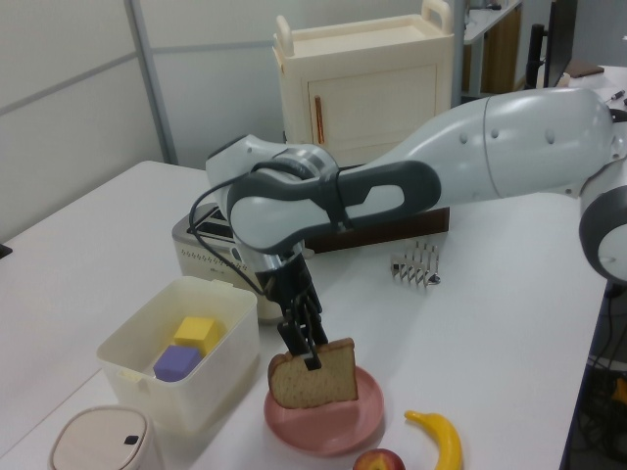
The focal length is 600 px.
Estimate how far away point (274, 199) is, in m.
0.669
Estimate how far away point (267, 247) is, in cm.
69.7
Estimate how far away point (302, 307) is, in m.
0.872
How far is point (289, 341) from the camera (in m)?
0.843
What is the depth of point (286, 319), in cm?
84.4
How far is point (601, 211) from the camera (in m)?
0.553
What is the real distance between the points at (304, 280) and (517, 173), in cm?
36.0
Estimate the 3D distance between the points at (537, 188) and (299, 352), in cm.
40.9
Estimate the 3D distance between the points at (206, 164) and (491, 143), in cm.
37.8
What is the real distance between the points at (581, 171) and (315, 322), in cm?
48.2
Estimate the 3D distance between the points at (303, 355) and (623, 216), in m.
0.489
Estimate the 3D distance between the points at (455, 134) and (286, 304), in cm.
36.1
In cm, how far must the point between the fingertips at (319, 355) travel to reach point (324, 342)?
3.1
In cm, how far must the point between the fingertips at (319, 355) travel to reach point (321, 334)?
3.6
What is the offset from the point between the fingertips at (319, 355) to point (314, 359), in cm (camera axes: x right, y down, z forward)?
-0.8, -0.2, -4.1
